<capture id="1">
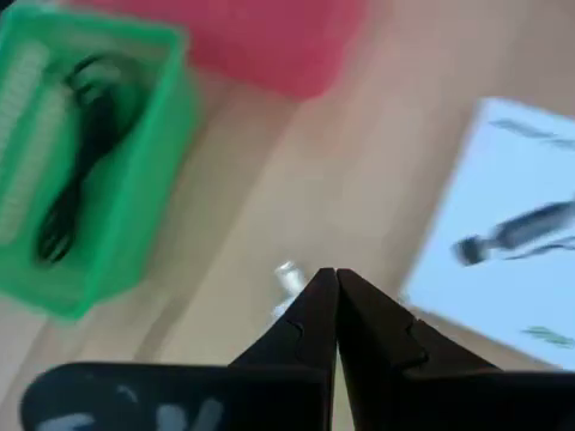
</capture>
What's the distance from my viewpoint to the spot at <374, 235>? 21.7 centimetres.
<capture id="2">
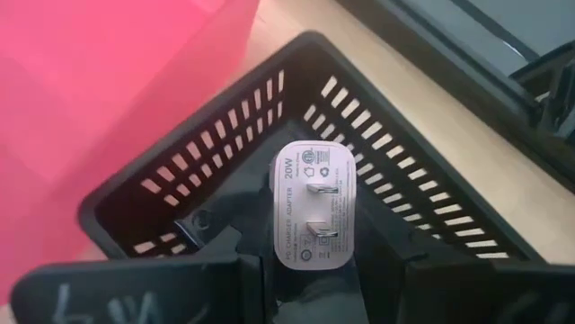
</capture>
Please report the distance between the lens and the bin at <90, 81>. 15.1 centimetres.
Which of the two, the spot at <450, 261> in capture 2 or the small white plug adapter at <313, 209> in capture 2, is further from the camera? The small white plug adapter at <313, 209> in capture 2.
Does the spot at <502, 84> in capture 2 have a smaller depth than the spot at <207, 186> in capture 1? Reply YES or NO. YES.
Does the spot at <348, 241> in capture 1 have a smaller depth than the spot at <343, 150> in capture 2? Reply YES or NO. NO.
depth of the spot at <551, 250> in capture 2 17.7 centimetres.
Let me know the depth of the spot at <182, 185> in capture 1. 24.2 centimetres.
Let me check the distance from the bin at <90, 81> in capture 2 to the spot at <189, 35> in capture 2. 5.7 centimetres.
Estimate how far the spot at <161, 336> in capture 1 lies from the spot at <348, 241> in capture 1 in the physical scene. 12.1 centimetres.
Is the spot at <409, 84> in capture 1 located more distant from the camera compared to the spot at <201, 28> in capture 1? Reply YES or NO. YES.
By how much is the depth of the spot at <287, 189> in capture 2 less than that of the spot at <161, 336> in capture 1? 12.6 centimetres.
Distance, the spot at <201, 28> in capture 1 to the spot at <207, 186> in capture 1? 8.9 centimetres.
